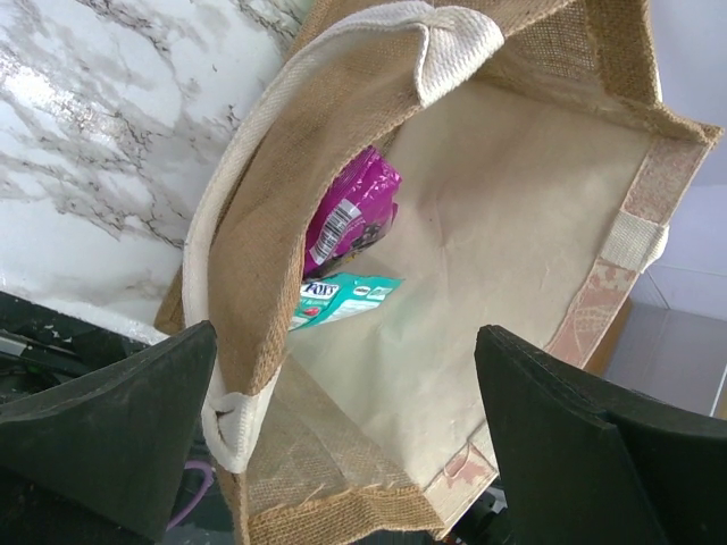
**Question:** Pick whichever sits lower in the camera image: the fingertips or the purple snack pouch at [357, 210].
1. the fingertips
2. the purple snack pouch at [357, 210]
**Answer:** 1. the fingertips

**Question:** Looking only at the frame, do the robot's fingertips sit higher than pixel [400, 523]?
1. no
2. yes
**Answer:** 2. yes

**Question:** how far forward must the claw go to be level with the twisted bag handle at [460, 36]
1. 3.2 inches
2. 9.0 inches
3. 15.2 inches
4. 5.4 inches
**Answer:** 1. 3.2 inches

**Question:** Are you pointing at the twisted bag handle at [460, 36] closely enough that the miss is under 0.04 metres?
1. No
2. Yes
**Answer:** 1. No

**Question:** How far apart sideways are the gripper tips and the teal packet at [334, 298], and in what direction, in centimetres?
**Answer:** 1.9 centimetres to the left

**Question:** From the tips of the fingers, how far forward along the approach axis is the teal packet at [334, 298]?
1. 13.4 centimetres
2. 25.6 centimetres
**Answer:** 1. 13.4 centimetres

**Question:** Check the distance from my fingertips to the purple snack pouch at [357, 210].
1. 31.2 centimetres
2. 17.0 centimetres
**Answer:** 2. 17.0 centimetres

